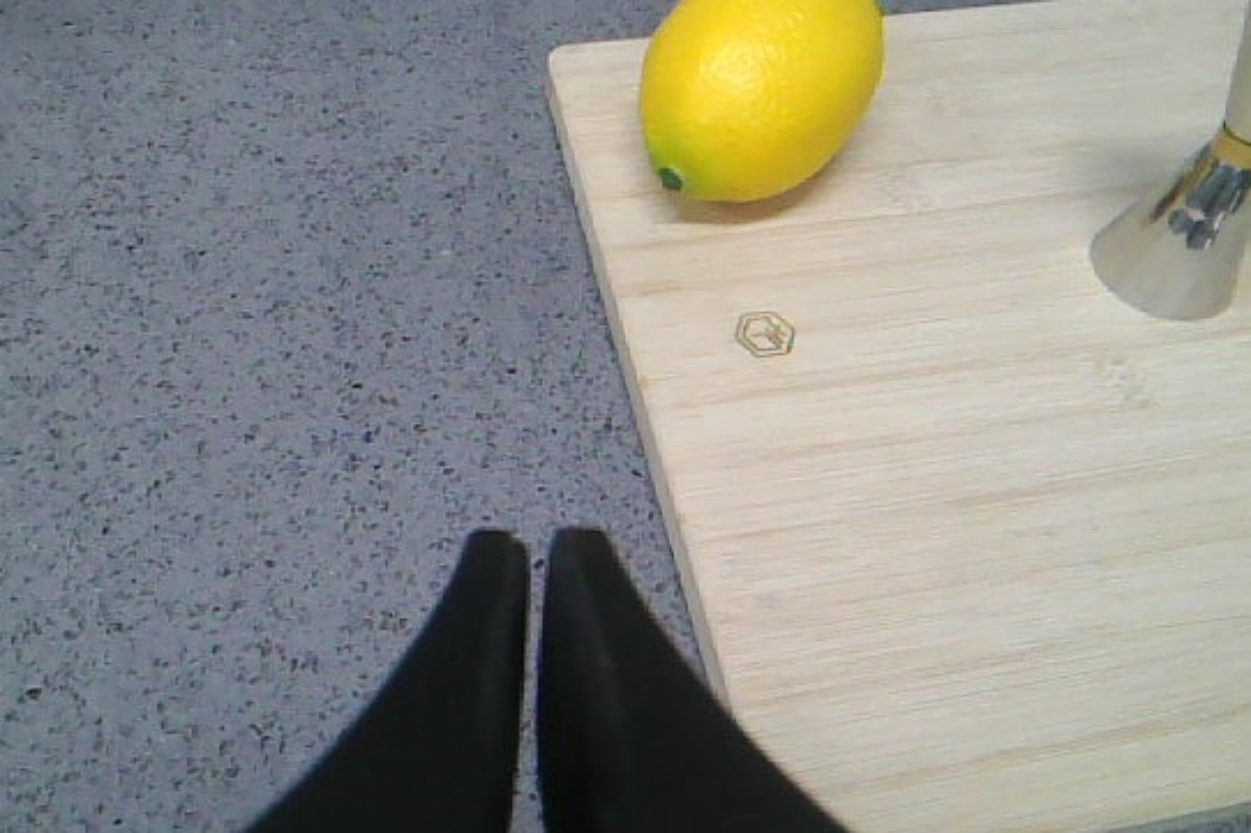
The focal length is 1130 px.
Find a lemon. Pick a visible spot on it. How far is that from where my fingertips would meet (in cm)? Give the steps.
Where the fingertips would meet: pixel (535, 611), depth ≈ 11.6 cm
Lemon: pixel (760, 70), depth ≈ 32.0 cm
Ahead = object depth - fingertip depth = 32.0 - 11.6 = 20.4 cm
Right of the fingertips ≈ 6.3 cm
Down from the fingertips ≈ -9.4 cm
Distance = √(ahead² + right² + down²) = √(20.4² + 6.3² + (-9.4)²) = 23.3 cm
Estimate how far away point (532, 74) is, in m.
0.43
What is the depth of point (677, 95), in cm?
32.9
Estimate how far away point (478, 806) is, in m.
0.07
